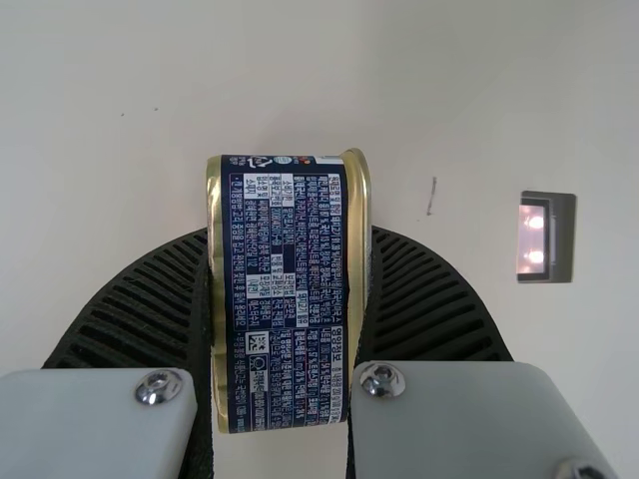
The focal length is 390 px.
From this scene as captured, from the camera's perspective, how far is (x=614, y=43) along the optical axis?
0.28 metres

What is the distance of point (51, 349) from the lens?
0.569 ft

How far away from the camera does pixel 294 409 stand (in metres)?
0.11

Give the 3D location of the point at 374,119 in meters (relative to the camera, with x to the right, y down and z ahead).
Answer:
(0.030, -0.067, 0.218)

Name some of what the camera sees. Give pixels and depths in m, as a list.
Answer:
- can (285, 300): 0.109 m

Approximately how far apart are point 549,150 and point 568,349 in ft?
0.46

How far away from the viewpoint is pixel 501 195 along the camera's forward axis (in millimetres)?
249

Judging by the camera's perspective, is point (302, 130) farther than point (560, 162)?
No

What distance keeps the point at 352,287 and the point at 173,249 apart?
0.05 metres

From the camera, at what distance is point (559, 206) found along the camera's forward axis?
0.27m

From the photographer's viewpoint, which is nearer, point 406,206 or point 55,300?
point 55,300

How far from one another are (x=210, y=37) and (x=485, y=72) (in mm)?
164

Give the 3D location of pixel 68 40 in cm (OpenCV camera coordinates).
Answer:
(-11.0, -8.7, 17.0)

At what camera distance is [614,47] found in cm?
27.9

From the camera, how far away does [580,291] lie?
278 mm

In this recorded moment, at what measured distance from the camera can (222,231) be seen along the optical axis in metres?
0.11

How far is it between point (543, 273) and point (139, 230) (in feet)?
0.83
